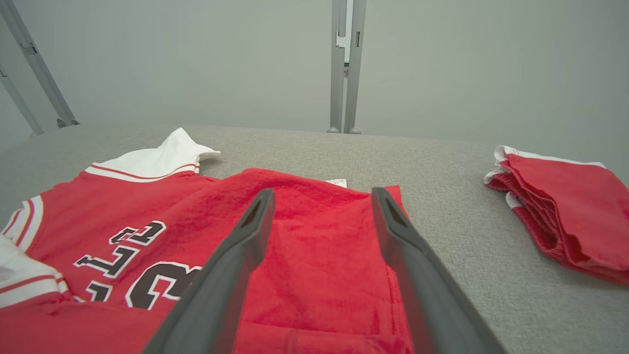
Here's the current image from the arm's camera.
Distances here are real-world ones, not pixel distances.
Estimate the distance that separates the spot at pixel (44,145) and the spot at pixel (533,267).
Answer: 73.4 centimetres
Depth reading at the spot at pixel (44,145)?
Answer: 41.9 centimetres
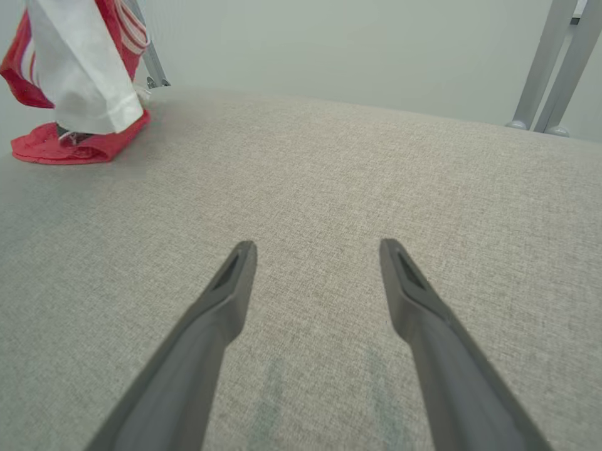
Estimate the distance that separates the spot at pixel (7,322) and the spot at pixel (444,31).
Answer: 69.4 centimetres
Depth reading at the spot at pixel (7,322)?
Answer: 20.1 centimetres
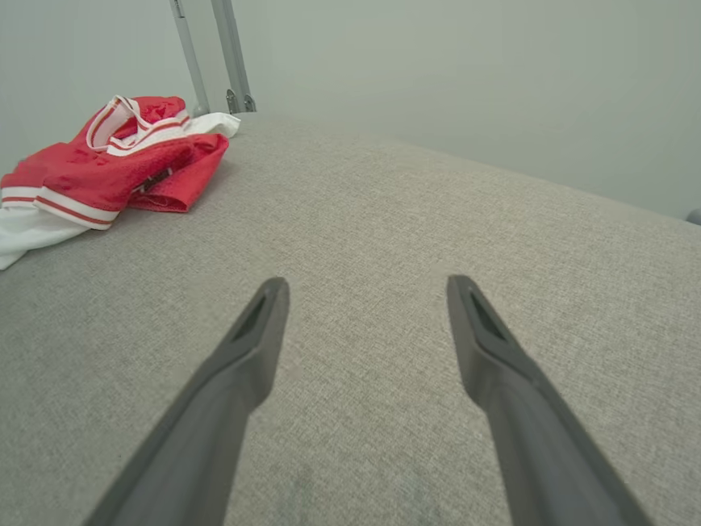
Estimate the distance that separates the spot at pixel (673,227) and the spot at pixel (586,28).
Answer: 36.1 centimetres
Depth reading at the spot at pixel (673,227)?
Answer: 30.2 centimetres
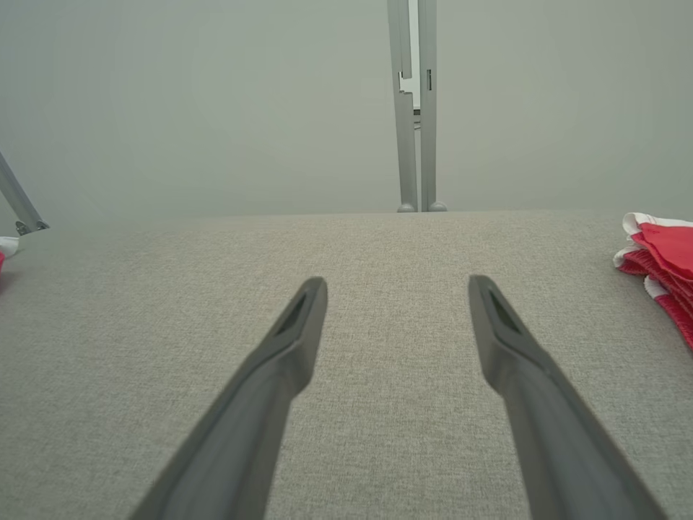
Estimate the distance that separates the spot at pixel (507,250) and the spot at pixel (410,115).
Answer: 43.8 centimetres
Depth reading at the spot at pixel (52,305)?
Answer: 36.9 centimetres
